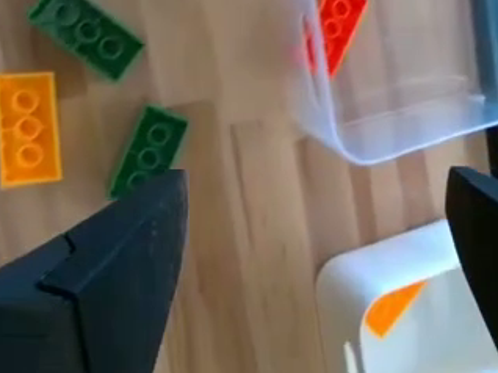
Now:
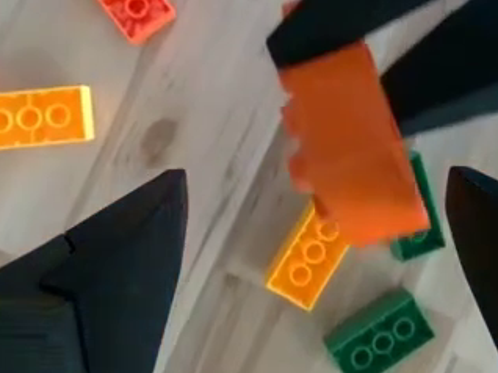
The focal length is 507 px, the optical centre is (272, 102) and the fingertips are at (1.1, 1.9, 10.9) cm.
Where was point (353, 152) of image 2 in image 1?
out of view
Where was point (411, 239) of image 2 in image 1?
[106, 57]
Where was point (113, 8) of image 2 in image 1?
out of view
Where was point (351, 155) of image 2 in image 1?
out of view
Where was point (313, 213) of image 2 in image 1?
out of view
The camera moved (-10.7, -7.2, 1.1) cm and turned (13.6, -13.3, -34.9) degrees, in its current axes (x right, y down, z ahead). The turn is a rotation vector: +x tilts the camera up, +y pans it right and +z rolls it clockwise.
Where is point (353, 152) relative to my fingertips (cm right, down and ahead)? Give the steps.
Match in image 1: out of view, so can't triangulate
Depth by eye: about 11.3 cm
Right of the camera = (x - centre x) * depth / focal length = (353 - 272) * 11.3 / 507 = 1.8 cm
Down from the camera = (y - centre y) * depth / focal length = (152 - 102) * 11.3 / 507 = 1.1 cm
Offset = (right, down, depth) - fingertips = (1.8, 1.1, 11.3) - (1.1, 1.9, 10.9) = (0.7, -0.8, 0.4) cm
Between the fingers? maybe
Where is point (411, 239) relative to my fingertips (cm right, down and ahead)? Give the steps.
Match in image 1: (106, 57)
Lens distortion: small
With the camera's turn undone = (106, 57) rotated by (-13.6, 13.3, 34.9) degrees = (241, 122)
Parallax in x = 241 - 411 = -170 px
Pixels from centre = 241 - 272 = -31 px
Depth = (focal length * move right - pixels from centre * move ahead) / parallax = (507 * (-10.7) - (-31) * 1.1) / (-170) = (-5424.9 - (-34.1)) / (-170) = -5390.8 / (-170) = 31.7 cm
Right of the camera = (x - centre x) * depth / focal length = (411 - 272) * 31.7 / 507 = 8.7 cm
Down from the camera = (y - centre y) * depth / focal length = (239 - 102) * 31.7 / 507 = 8.6 cm
Offset = (right, down, depth) - fingertips = (8.7, 8.6, 31.7) - (1.1, 1.9, 10.9) = (7.6, 6.7, 20.8) cm
Between the fingers? no
